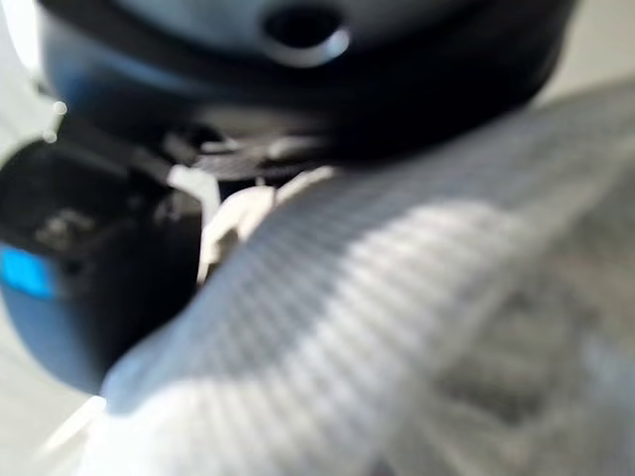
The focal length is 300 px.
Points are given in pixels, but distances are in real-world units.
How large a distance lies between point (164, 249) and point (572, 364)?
77 millimetres

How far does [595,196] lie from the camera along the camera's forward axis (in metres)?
0.05

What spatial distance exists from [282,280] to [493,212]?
3.6 centimetres

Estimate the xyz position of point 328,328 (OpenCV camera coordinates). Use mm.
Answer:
(2, 12, 46)

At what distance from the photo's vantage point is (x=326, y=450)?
4.1 centimetres

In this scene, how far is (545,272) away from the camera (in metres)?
0.05

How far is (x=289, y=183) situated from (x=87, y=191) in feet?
0.22

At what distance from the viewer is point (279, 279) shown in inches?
2.07

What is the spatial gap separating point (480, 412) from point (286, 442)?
3.2 centimetres

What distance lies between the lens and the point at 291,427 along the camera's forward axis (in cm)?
4.2

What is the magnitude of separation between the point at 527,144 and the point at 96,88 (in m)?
0.07

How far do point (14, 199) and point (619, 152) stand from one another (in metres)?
0.10

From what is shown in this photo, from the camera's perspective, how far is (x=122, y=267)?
50 millimetres

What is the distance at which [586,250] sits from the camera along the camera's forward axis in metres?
0.05

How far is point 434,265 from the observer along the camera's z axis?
0.153 feet

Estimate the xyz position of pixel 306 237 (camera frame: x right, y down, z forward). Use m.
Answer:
(-0.002, -0.002, 0.055)

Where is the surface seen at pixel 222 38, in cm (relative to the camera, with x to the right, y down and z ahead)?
(-1.3, -3.0, 4.2)

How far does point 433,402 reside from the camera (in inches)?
1.89
